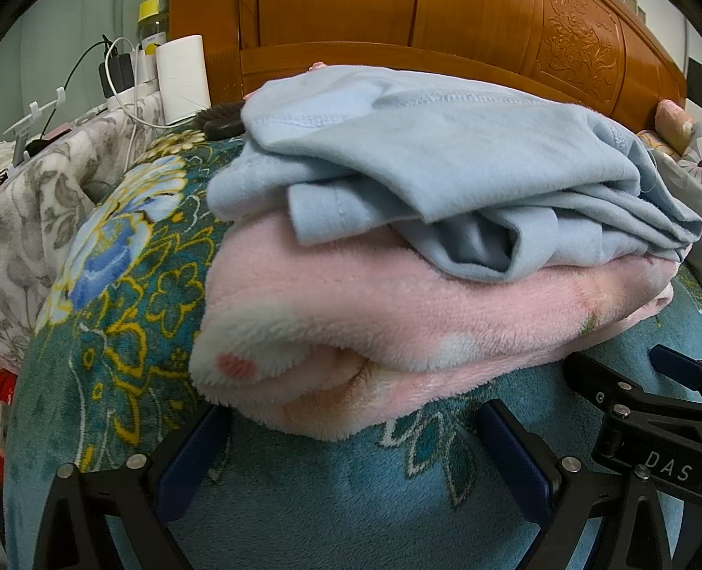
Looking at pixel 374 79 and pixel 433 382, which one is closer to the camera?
pixel 433 382

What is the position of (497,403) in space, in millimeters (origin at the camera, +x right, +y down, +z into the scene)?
(52, 41, 88)

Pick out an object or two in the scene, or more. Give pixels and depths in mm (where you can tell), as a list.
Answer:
- pink fleece blanket (394,320): 64 mm
- carved wooden headboard (443,22)
- white roll (182,79): 300 mm
- yellow-lidded jar (150,22)
- teal floral blanket (119,310): 117 mm
- grey floral cloth (14,232)

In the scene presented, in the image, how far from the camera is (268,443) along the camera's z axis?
3.40 inches

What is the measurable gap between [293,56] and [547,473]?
536mm

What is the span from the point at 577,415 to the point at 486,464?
0.051m

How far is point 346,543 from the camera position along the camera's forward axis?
64 mm

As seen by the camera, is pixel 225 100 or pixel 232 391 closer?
pixel 232 391

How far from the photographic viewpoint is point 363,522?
0.069 meters

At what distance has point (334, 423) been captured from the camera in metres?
0.076

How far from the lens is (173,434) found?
0.230 ft

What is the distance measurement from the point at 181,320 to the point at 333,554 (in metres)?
0.113

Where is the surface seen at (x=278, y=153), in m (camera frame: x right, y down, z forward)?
(-0.018, -0.033, 0.067)

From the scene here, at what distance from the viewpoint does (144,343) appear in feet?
0.354

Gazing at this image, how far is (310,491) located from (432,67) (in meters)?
0.576

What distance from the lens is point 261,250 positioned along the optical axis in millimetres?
67

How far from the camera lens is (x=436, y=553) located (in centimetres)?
6.1

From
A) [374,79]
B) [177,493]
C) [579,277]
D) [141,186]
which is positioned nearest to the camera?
[177,493]
